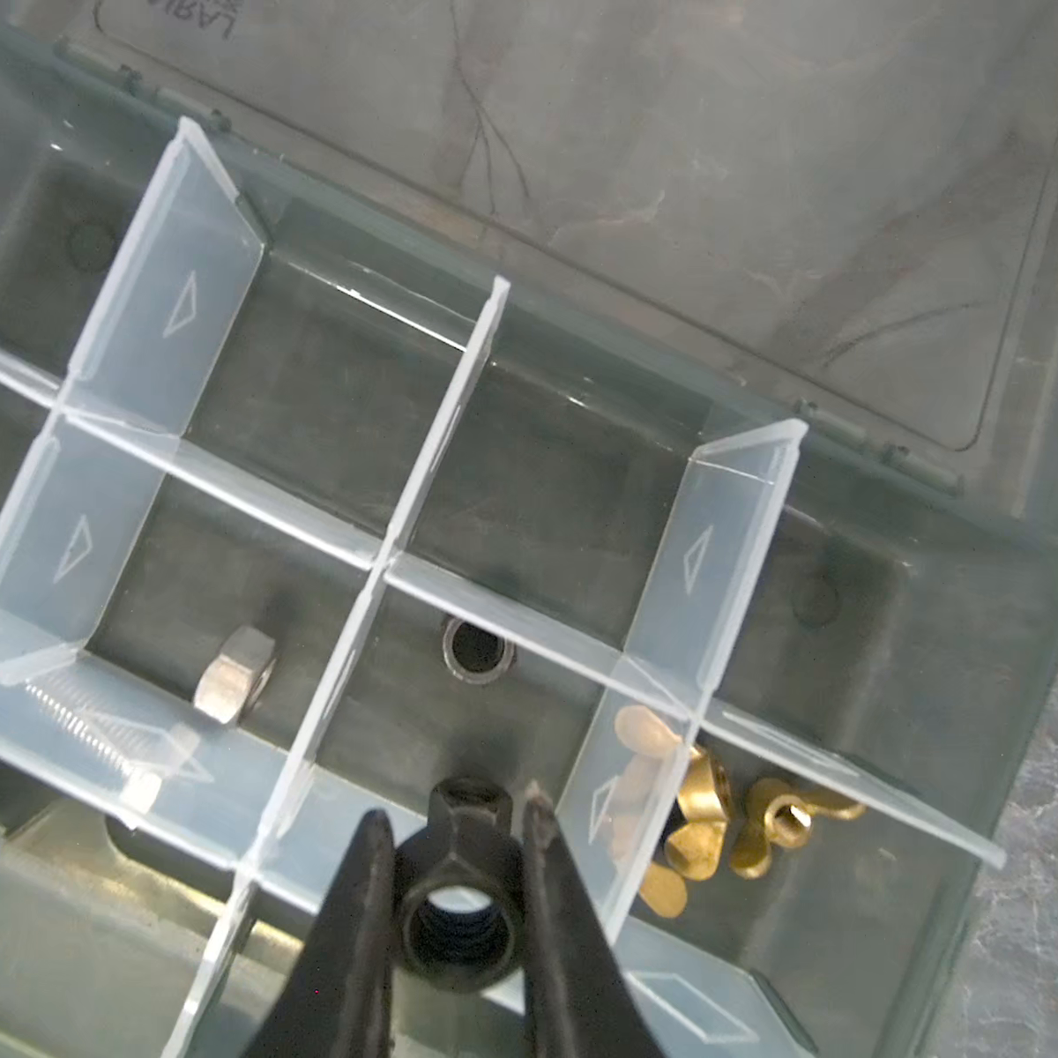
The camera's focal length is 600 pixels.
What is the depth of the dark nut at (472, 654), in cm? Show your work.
Physical size: about 2.0 cm
Edge pixels: (442, 640), (506, 670)
Size in pixels = sqrt((506 - 442)^2 + (670 - 640)^2) = 71 px
Distance = focal length * physical size / size in pixels = 600 * 2.0 / 71 = 16.9 cm
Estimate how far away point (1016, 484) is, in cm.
18.4
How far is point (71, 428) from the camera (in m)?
0.129
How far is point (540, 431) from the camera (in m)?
0.179
